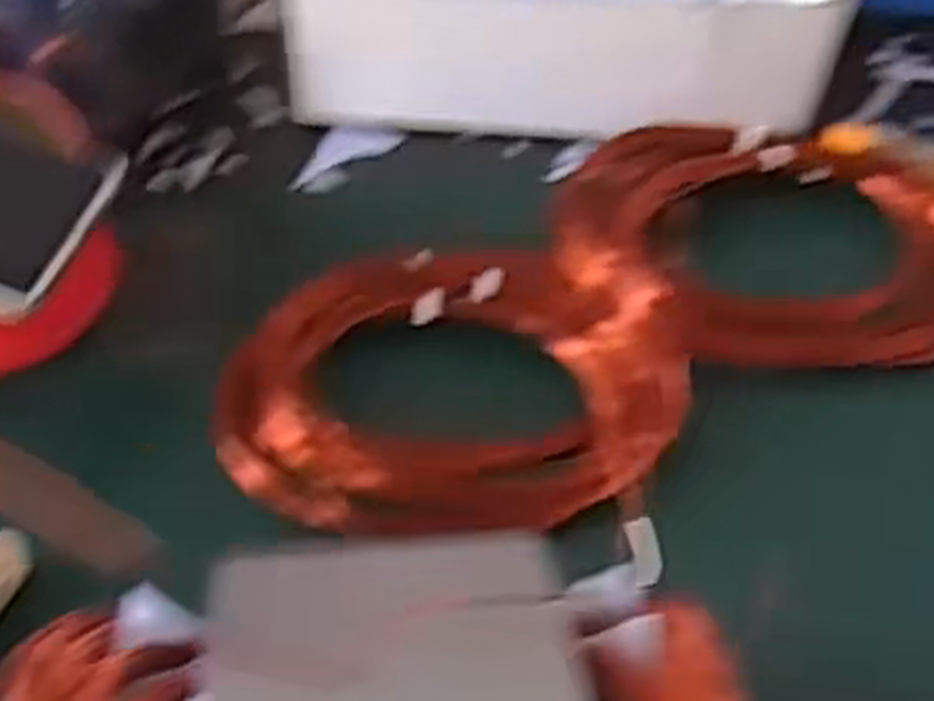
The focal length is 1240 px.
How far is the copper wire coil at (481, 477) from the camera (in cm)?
50.6
